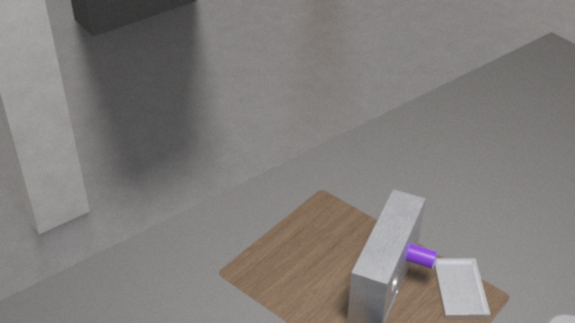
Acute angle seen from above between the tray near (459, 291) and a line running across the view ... 89 deg
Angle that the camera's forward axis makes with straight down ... 50 deg
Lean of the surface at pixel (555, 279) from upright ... 90 deg
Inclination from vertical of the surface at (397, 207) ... 90 deg
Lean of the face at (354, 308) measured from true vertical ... 0 deg
